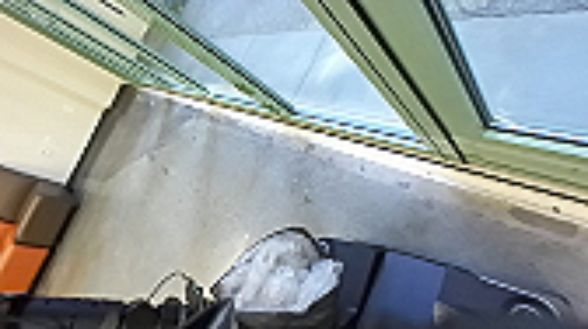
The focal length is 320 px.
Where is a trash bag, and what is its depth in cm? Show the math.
Pixel: (281, 281)
Endpoints: (222, 278), (337, 278)
Size in pixels = 337 - 222 = 115 px
Actual size ≈ 27.1 cm
Depth = focal length · actual size / size in pixels = 320 · 27.1 / 115 = 75.4 cm
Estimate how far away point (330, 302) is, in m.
0.71
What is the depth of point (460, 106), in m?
0.76
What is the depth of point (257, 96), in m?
1.57
